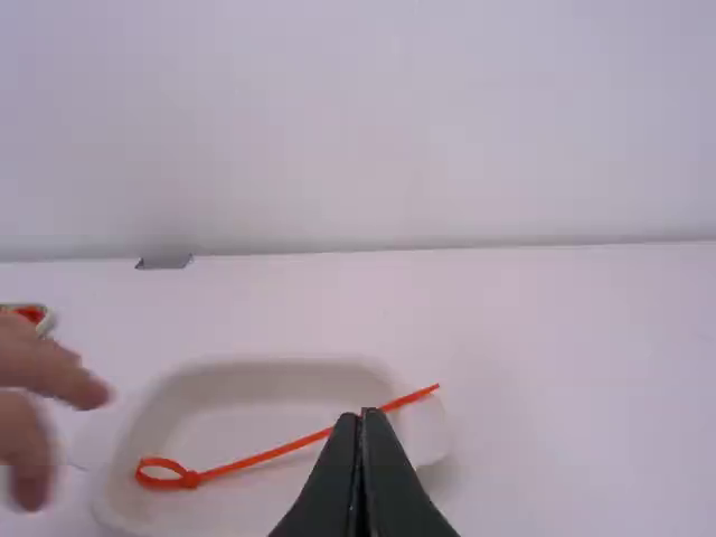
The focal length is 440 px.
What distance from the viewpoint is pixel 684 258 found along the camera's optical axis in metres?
0.55

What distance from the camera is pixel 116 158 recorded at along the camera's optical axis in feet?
1.76

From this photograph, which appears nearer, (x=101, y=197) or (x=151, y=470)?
(x=151, y=470)

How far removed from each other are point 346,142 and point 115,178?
293mm

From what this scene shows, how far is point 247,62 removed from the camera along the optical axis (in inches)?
19.30

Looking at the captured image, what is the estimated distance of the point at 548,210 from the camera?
0.59 metres

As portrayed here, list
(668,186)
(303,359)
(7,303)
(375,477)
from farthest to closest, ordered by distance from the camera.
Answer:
(668,186), (7,303), (303,359), (375,477)

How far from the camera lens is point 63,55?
1.577ft

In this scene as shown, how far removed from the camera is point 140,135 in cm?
52.4

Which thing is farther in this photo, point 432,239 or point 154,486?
point 432,239

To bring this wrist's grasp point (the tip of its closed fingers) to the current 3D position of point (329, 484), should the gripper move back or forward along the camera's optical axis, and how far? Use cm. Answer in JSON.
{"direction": "back", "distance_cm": 3.2}

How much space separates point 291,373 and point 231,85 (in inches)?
13.58

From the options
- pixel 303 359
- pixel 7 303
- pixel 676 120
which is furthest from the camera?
pixel 676 120

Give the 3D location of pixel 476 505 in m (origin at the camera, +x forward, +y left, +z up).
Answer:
(0.277, -0.074, -0.147)

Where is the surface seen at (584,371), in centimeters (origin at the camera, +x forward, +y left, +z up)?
(37.9, -19.6, -8.6)

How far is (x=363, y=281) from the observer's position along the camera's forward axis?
0.52 meters

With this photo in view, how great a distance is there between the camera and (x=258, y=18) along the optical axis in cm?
47.1

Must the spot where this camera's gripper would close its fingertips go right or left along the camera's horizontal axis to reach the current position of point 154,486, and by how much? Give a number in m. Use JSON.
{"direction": "left", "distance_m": 0.133}

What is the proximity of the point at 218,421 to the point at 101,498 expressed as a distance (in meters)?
0.10

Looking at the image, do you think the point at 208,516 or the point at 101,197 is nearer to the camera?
the point at 208,516

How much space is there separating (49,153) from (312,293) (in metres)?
0.37

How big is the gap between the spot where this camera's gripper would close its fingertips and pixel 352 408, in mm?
258

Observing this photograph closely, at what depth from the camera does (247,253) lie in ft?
1.98

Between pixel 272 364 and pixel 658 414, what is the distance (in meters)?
0.30

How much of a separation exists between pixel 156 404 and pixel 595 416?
33.1cm

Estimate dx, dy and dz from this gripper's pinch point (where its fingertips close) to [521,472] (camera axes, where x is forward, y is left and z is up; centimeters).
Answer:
(20.2, -11.0, -10.1)

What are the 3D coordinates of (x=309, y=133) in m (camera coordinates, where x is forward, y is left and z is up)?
(0.530, 0.061, 0.169)
